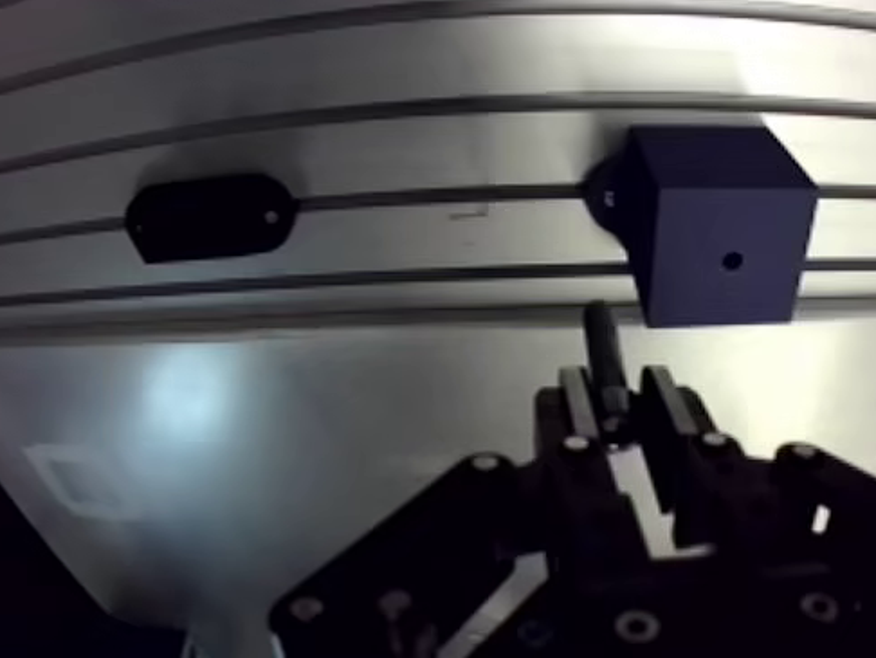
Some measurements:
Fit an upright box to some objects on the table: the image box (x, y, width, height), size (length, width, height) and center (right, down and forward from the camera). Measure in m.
- dark blue box: [606, 126, 211, 200], [0.084, 0.077, 0.069], [0.126, -0.054, 0.314] m
- black plastic part: [124, 175, 173, 88], [0.103, 0.039, 0.020], [-0.127, -0.061, 0.362] m

